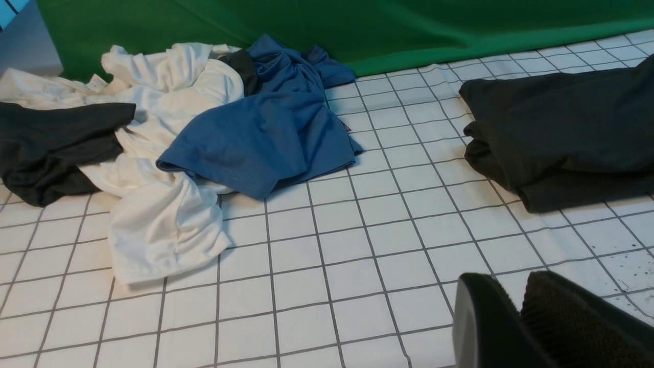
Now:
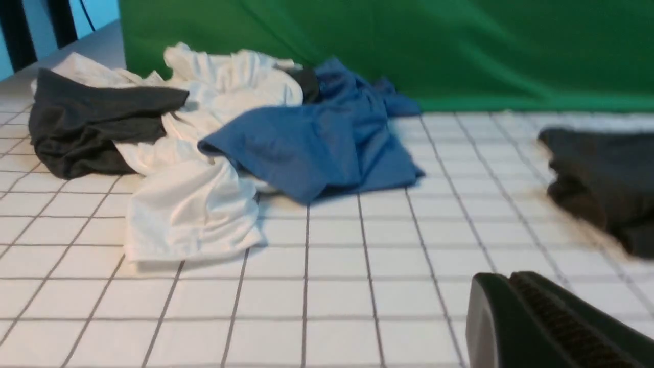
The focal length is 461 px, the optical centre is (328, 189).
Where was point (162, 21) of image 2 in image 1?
[91, 24]
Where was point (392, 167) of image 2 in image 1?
[333, 149]
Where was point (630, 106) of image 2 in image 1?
[543, 45]
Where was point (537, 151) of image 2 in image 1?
[459, 107]
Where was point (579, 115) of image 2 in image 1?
[498, 59]
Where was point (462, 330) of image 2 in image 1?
[397, 299]
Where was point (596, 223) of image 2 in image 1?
[504, 181]
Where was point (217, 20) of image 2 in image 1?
[145, 16]
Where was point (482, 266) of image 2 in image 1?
[412, 237]
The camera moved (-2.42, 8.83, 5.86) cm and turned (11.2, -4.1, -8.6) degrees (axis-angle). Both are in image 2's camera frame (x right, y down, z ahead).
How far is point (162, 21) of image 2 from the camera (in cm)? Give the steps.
Match in image 1: (91, 24)
Lens distortion: small
Without the rotation = (91, 24) rotated by (-11.2, 4.1, 8.6) degrees = (161, 95)
Disparity in y = 95 − 21 = 74 px
Pixels from centre = 95 − 189 = -94 px
Depth = (focal length × move down − pixels from centre × move ahead) / disparity = (461 × 8.83 − (-94) × 5.86) / 74 = (4070.63 − (-550.84)) / 74 = 4621.47 / 74 = 62.5 cm
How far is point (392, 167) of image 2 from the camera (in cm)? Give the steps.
Match in image 1: (333, 149)
Lens distortion: small
Without the rotation = (333, 149) rotated by (-11.2, 4.1, 8.6) degrees = (365, 243)
Disparity in y = 243 − 167 = 76 px
Pixels from centre = 243 − 189 = 54 px
Depth = (focal length × move down − pixels from centre × move ahead) / disparity = (461 × 8.83 − 54 × 5.86) / 76 = (4070.63 − 316.44) / 76 = 3754.19 / 76 = 49.4 cm
